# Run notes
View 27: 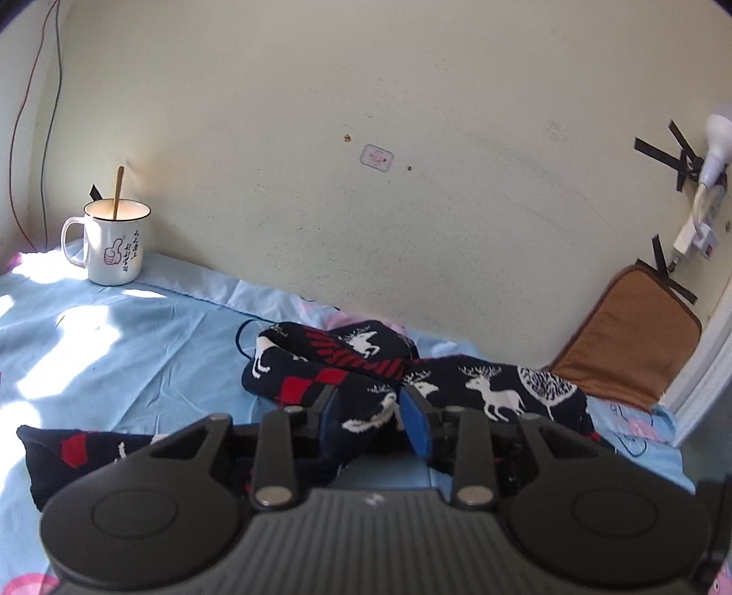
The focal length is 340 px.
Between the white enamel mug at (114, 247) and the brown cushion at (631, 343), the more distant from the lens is the brown cushion.
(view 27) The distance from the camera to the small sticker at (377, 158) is 0.346 m.
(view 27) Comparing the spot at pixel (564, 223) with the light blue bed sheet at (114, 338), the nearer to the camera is the light blue bed sheet at (114, 338).
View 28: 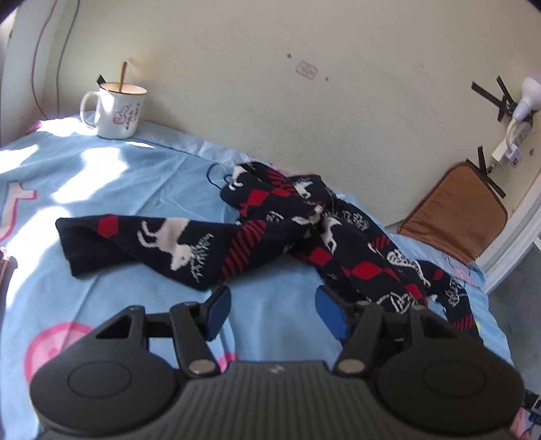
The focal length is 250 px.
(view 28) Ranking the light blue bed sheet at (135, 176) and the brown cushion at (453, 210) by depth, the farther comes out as the brown cushion.
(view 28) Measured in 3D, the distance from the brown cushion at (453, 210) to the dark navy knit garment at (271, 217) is 0.481 m.
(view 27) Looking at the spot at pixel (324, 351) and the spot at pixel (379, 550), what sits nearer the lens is the spot at pixel (379, 550).
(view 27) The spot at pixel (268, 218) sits 0.378 m from the camera.
